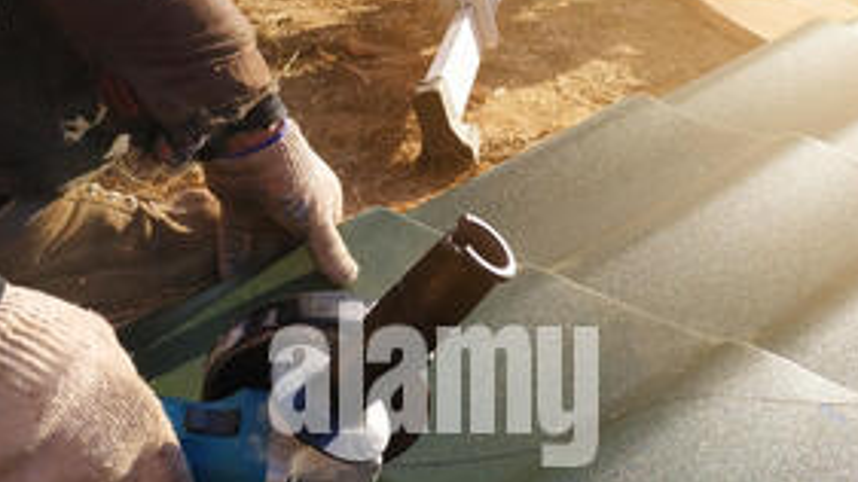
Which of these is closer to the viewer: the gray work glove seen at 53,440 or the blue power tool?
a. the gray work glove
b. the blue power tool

a.

